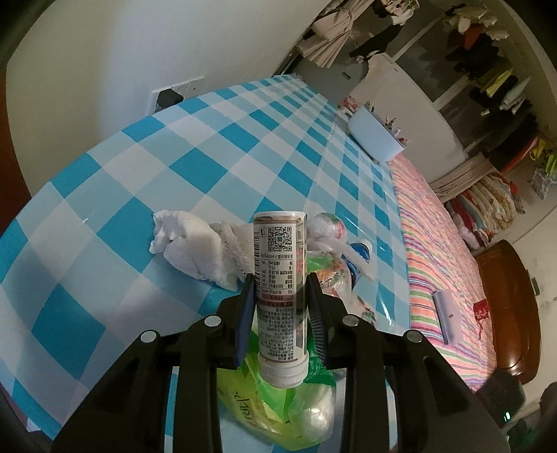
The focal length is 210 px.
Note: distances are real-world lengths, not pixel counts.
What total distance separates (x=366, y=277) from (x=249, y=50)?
3.198ft

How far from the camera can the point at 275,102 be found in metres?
0.473

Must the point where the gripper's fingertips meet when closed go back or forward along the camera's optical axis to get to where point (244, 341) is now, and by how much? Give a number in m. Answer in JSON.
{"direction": "back", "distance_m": 0.051}

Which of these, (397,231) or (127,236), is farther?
(397,231)

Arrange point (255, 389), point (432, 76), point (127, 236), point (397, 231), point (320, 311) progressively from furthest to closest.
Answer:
point (432, 76) > point (397, 231) > point (127, 236) > point (255, 389) > point (320, 311)

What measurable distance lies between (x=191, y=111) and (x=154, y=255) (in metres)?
0.246

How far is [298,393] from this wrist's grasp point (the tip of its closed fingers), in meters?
0.096

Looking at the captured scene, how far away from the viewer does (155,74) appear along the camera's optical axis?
1.210 feet

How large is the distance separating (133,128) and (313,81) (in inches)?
76.57

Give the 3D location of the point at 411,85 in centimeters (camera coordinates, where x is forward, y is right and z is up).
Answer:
(172.0, 153.0, 167.0)

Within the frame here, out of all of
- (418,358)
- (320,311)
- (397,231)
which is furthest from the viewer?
(397,231)

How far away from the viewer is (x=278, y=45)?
0.885 m

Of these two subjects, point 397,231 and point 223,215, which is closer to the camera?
point 223,215

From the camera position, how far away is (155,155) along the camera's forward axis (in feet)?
0.688

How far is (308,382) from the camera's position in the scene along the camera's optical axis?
0.478ft

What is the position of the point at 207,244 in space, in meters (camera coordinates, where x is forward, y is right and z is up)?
(0.158, -0.056, -0.011)

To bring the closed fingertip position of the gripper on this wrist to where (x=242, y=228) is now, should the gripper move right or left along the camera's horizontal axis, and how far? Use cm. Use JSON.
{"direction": "left", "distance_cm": 3.2}

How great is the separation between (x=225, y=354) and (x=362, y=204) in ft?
1.396

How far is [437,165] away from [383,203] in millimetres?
2665

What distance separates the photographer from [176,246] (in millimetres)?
148

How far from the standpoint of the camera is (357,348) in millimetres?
64

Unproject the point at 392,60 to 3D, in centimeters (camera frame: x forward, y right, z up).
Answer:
(159.3, 126.4, 189.6)

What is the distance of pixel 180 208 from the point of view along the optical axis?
200mm

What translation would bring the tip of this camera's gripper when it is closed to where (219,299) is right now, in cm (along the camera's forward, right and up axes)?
(4.6, -5.3, -2.7)

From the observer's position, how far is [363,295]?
0.940 feet

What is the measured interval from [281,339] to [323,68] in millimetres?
2088

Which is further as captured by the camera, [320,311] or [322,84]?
[322,84]
